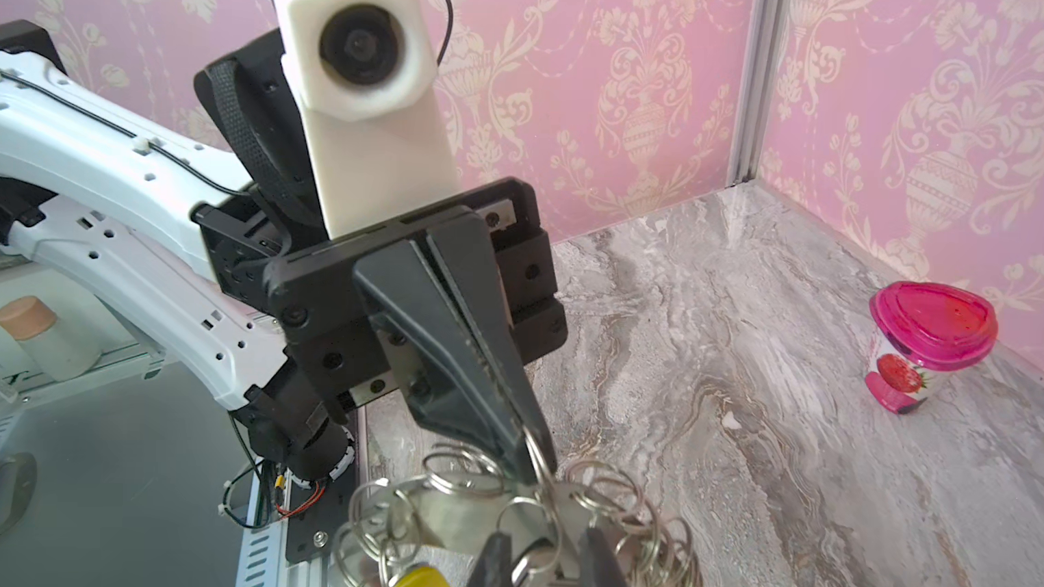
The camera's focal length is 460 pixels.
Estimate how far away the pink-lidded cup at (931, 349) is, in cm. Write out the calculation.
True size ≈ 10.1 cm
Opposite edges: (929, 394), (935, 283)
Apparent size = √((935 − 929)² + (394 − 283)²) = 111 px
Depth = focal length × true size / apparent size = 460 × 10.1 / 111 = 41.9 cm
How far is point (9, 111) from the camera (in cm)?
26.6
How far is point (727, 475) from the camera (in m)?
0.460
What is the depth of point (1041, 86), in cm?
45.1
